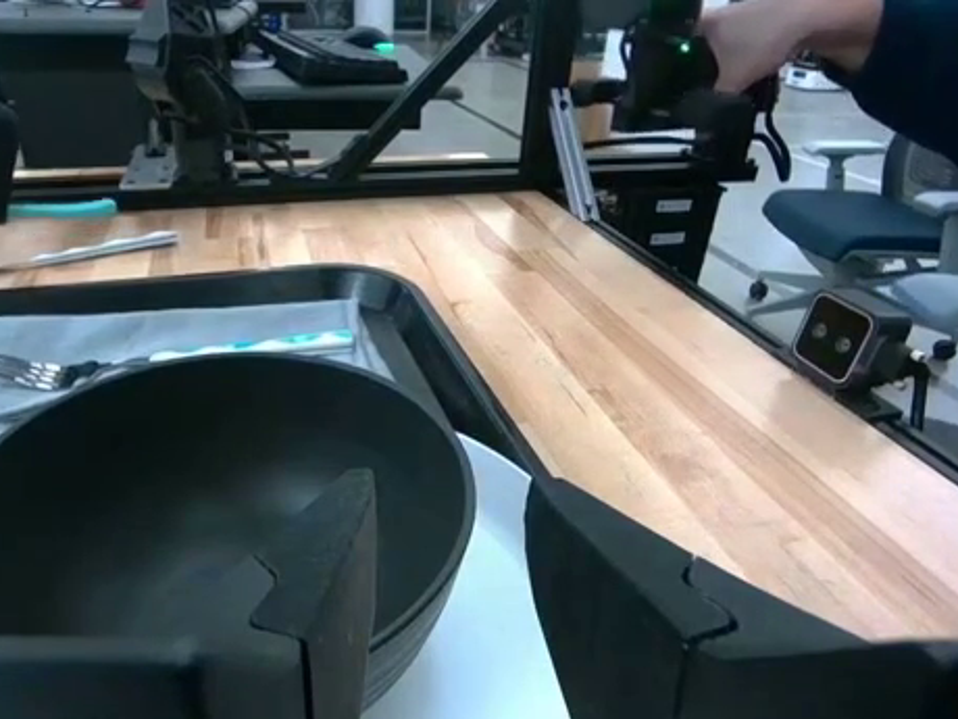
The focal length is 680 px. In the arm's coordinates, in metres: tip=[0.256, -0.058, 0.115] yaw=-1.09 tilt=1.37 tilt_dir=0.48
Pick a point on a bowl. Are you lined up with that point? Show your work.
Bowl: pixel (200, 524)
Where the gripper would land if lowered vertically: below the image
Error right in the image ≈ -0.083 m
Error up in the image ≈ 0.112 m
Image right, in the arm's axes = (cos(yaw), sin(yaw)) = (cos(-1.09), sin(-1.09)) = (0.462, -0.887)
Image up, in the arm's axes = (-sin(yaw), cos(yaw)) = (0.887, 0.462)
Move = error right × image right + error up × image up = -0.083 × (0.462, -0.887) + 0.112 × (0.887, 0.462) = (0.061, 0.125) m
Target = tip + move = (0.256, -0.058) + (0.061, 0.125) = (0.317, 0.067) m
Distance to move = √(0.061² + 0.125²) = 0.139 m
Lined up (within 0.02 m)? 0.139 ≥ 0.02, so no
